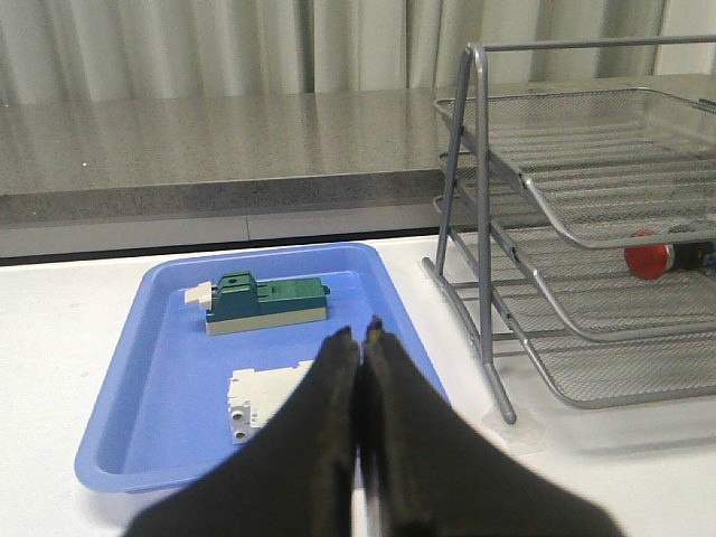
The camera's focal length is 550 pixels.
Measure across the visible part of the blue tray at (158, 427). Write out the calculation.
True span ~ 27.5 cm
Edges: (97, 399), (399, 298)
Span in the image = sqrt((399 - 97)**2 + (399 - 298)**2) = 318 px
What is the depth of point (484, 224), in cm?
44.4
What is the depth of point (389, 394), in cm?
9.0
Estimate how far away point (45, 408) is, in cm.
45.9
